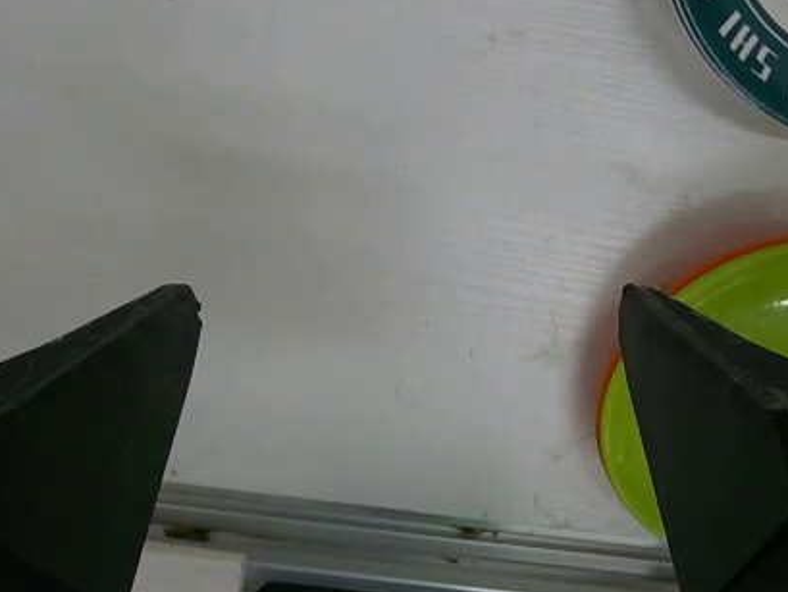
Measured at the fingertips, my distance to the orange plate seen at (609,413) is 7.2 in.
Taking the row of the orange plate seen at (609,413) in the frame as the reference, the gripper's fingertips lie above it.
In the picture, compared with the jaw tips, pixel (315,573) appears lower.
